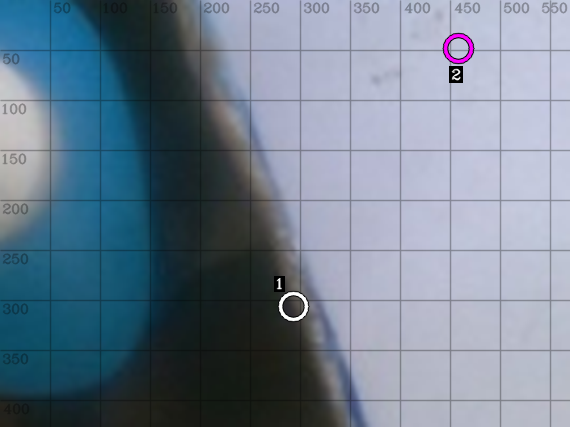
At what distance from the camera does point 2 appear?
335mm
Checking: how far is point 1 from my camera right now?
169mm
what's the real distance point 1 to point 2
193mm
